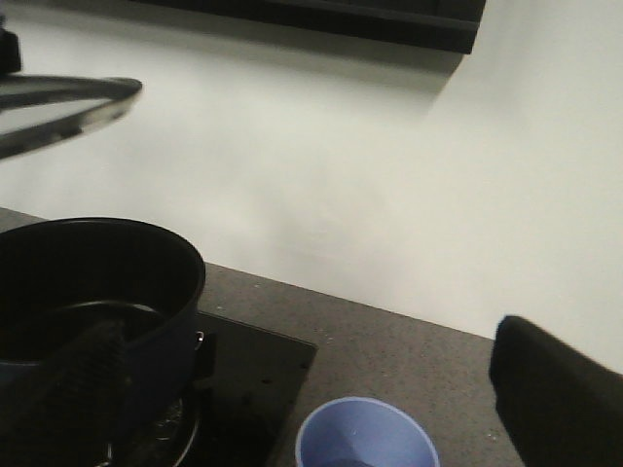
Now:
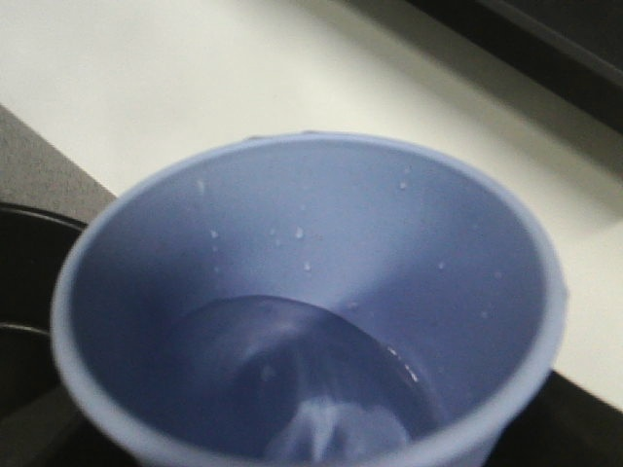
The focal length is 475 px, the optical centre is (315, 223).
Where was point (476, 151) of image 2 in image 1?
[341, 92]
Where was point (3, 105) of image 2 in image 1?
[19, 208]
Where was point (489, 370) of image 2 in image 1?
on the gripper
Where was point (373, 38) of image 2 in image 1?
[245, 49]
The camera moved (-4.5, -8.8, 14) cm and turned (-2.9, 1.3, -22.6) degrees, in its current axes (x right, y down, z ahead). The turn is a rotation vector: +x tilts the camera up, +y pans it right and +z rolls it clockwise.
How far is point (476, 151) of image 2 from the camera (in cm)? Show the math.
In image 1: (341, 92)
Lens distortion: small
Without the rotation = (341, 92) rotated by (2.9, -1.3, 22.6) degrees = (384, 85)
Shift in x = 384 - 476 = -92 px
Pixels from centre = 384 - 315 = 69 px
Depth = (focal length * move right - pixels from centre * move ahead) / shift = (475 * (-4.5) - 69 * 14) / (-92) = (-2137.5 - 966) / (-92) = -3103.5 / (-92) = 33.7 cm
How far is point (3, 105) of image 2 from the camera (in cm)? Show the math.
In image 1: (19, 208)
Lens distortion: small
Without the rotation = (19, 208) rotated by (2.9, -1.3, 22.6) degrees = (35, 67)
Shift in y = 67 - 105 = -38 px
Pixels from centre = 67 - 223 = -156 px
Depth = (focal length * move down - pixels from centre * move ahead) / shift = (475 * (-8.8) - (-156) * 14) / (-38) = (-4180 - (-2184)) / (-38) = -1996 / (-38) = 52.5 cm
